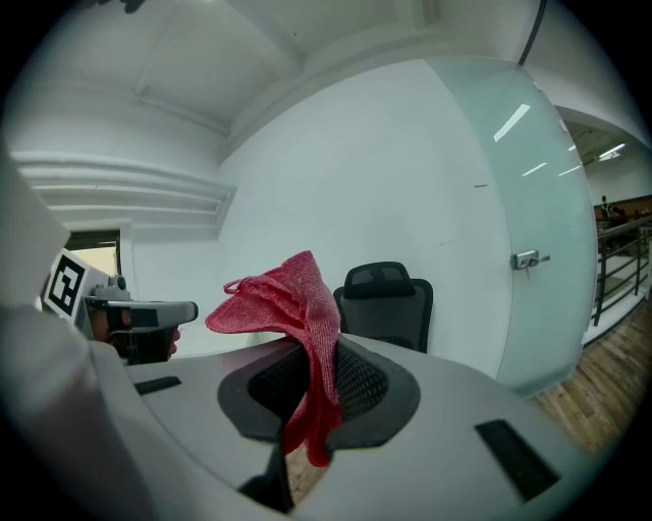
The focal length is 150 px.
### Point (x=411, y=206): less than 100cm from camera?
Yes.

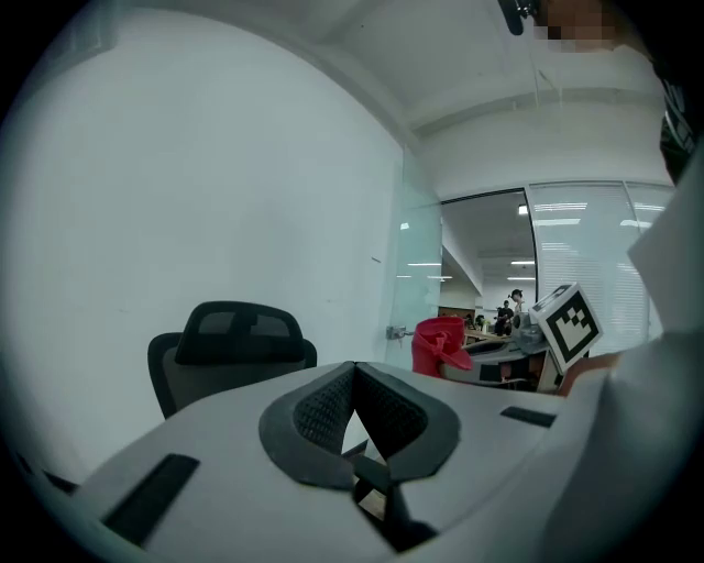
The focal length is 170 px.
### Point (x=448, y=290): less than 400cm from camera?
No.

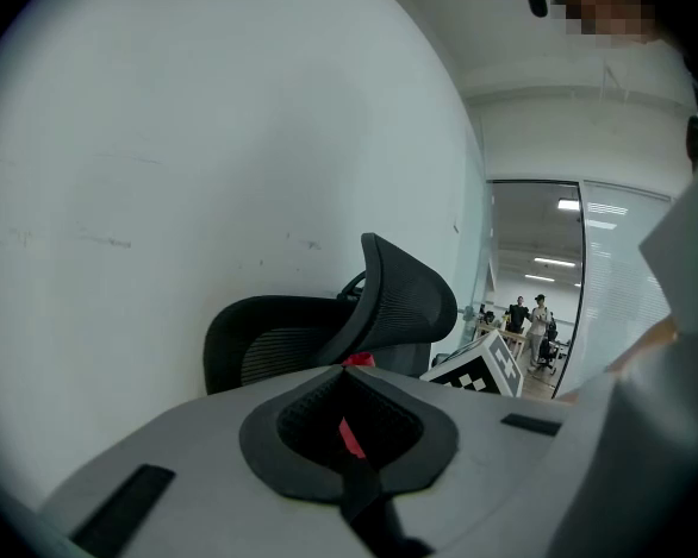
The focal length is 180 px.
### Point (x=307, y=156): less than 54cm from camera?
Yes.

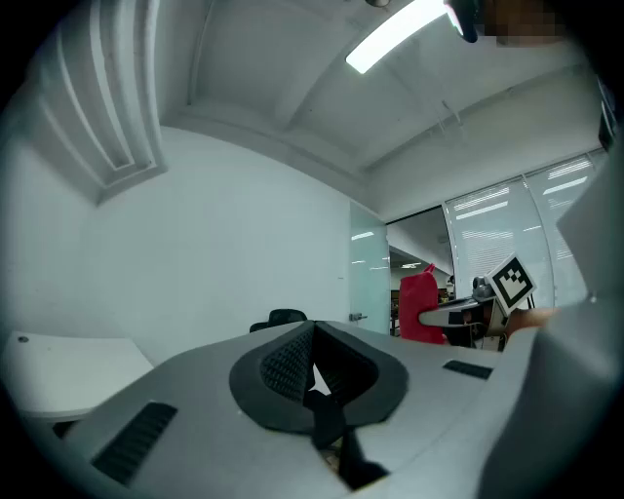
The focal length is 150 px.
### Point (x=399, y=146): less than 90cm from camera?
No.

